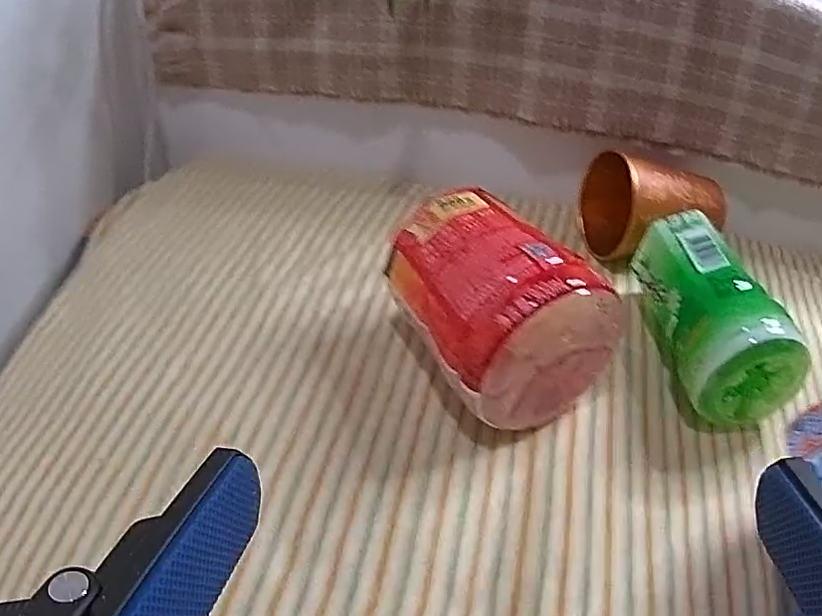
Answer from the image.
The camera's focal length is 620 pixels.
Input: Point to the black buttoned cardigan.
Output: not in frame
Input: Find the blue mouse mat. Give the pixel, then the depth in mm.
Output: blue mouse mat not visible
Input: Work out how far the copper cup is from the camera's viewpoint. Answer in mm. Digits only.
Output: 373
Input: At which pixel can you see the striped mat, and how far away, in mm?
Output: x=350, y=553, 228mm
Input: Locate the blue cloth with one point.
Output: no blue cloth in this image
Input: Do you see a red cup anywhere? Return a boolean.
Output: true
